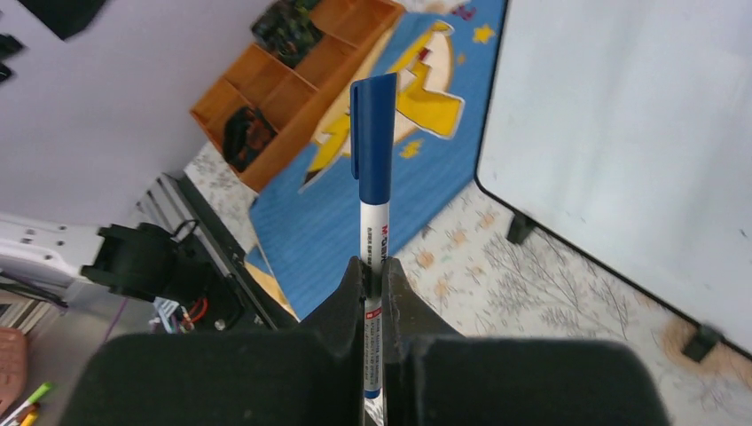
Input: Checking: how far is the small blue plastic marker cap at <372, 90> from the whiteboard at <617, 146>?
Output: Best guess: 227 mm.
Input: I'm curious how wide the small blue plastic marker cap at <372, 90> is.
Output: Close to 14 mm.
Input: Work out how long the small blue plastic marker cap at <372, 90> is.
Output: Estimated 39 mm.
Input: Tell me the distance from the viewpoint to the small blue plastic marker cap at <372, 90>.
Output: Around 111 mm.
